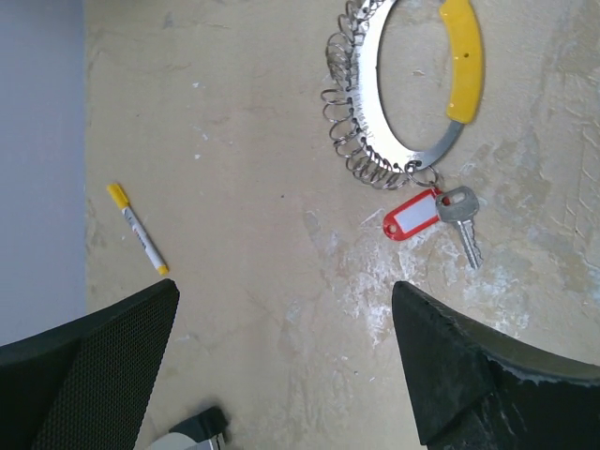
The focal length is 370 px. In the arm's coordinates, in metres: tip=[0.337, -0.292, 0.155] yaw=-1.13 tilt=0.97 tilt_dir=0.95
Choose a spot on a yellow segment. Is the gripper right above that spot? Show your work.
Yellow segment: pixel (115, 191)
Spot straight below the gripper: (402, 259)
Error right in the picture ≈ -0.347 m
Error up in the picture ≈ 0.063 m
Picture right, in the arm's axes = (cos(yaw), sin(yaw)) = (cos(-1.13), sin(-1.13)) = (0.427, -0.904)
Picture up, in the arm's axes = (-sin(yaw), cos(yaw)) = (0.904, 0.427)
Move = error right × picture right + error up × picture up = -0.347 × (0.427, -0.904) + 0.063 × (0.904, 0.427) = (-0.091, 0.341) m
Goal = tip + move = (0.337, -0.292) + (-0.091, 0.341) = (0.246, 0.049) m
Length of the move = √((-0.091)² + 0.341²) = 0.353 m
Lined up (within 0.02 m)? 0.353 ≥ 0.02, so no
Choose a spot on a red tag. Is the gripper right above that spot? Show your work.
Red tag: pixel (411, 217)
Spot straight below the gripper: (402, 259)
Error right in the picture ≈ 0.007 m
Error up in the picture ≈ 0.030 m
Picture right, in the arm's axes = (cos(yaw), sin(yaw)) = (cos(-1.13), sin(-1.13)) = (0.427, -0.904)
Picture up, in the arm's axes = (-sin(yaw), cos(yaw)) = (0.904, 0.427)
Move = error right × picture right + error up × picture up = 0.007 × (0.427, -0.904) + 0.030 × (0.904, 0.427) = (0.030, 0.006) m
Goal = tip + move = (0.337, -0.292) + (0.030, 0.006) = (0.367, -0.286) m
Length of the move = √(0.030² + 0.006²) = 0.031 m
Lined up (within 0.02 m)? 0.031 ≥ 0.02, so no
